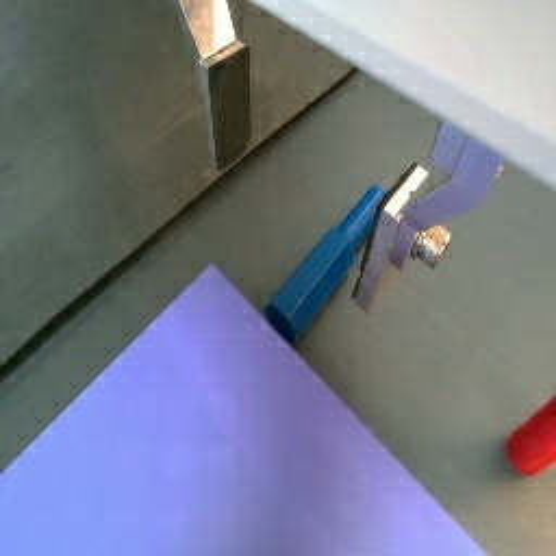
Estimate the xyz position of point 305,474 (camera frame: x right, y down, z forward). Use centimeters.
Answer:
(1.0, 4.4, 10.3)

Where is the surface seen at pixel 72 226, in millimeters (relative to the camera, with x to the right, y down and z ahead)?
(-113, -23, 192)

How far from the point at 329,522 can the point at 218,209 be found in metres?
0.175

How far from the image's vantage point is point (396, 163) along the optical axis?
10.14 inches

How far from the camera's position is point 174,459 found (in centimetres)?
10.5

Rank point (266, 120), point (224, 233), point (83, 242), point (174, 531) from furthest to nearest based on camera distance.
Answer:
point (266, 120) > point (224, 233) > point (83, 242) > point (174, 531)

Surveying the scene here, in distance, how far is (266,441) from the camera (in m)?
0.108

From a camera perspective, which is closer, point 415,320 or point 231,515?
point 231,515

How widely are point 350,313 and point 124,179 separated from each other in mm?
148

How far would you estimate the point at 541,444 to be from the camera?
0.452ft

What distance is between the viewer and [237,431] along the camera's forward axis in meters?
0.109

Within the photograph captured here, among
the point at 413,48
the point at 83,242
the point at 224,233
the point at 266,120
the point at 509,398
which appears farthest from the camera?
the point at 266,120

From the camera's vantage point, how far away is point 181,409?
11.3 centimetres

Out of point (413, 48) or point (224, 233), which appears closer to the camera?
point (413, 48)

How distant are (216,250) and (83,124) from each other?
0.307ft

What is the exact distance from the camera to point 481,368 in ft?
0.582

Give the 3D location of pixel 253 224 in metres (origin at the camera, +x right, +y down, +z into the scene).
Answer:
(-0.012, -0.028, 0.230)

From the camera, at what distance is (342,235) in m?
0.196

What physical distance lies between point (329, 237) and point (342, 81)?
0.567 ft

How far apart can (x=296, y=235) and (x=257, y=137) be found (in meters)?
0.073

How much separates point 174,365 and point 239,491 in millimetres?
40

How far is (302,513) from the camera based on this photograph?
0.098m
